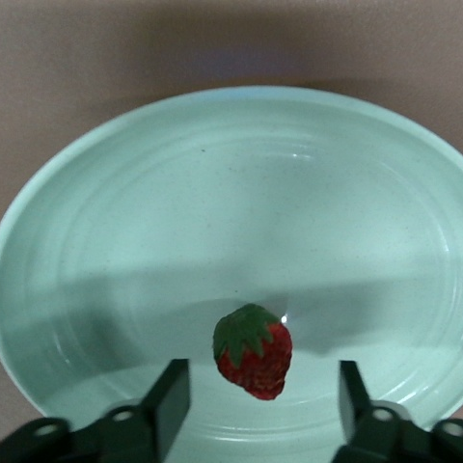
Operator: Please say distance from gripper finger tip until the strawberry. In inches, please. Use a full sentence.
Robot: The straight-line distance between the gripper tips and the strawberry is 1.0 in.
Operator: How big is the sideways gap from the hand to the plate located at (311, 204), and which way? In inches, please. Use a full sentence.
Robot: The TCP must translate sideways to align with the plate, by 0.8 in to the right.
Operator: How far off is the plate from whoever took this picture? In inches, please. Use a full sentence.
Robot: From the look of it, the plate is 5.6 in from the camera.
